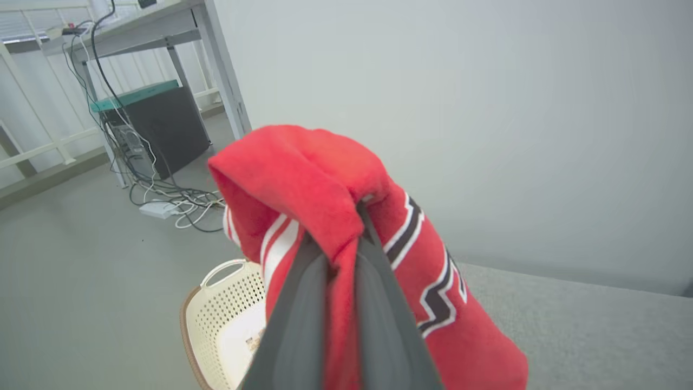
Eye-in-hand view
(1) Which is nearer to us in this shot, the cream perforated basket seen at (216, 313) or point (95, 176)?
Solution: cream perforated basket seen at (216, 313)
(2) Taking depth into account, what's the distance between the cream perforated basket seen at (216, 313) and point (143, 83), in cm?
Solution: 255.9
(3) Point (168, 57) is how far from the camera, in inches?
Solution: 96.0
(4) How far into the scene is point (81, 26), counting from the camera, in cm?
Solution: 96.1
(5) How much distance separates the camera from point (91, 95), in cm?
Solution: 121.6
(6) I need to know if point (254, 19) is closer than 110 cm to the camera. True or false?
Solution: true
